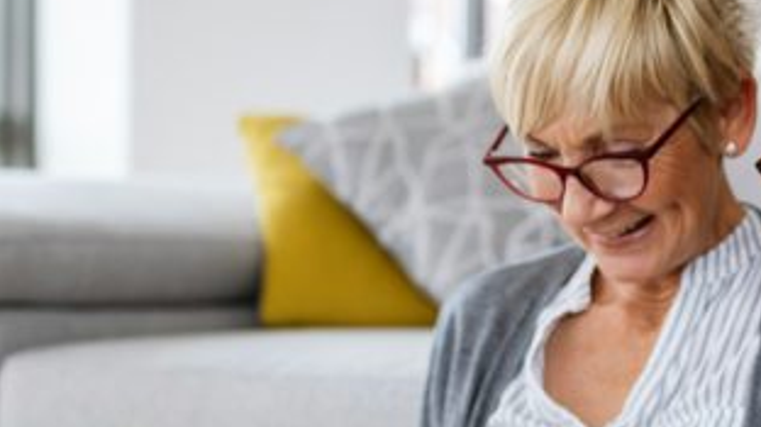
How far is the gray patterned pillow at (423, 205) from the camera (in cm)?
261.9
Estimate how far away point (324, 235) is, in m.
2.682
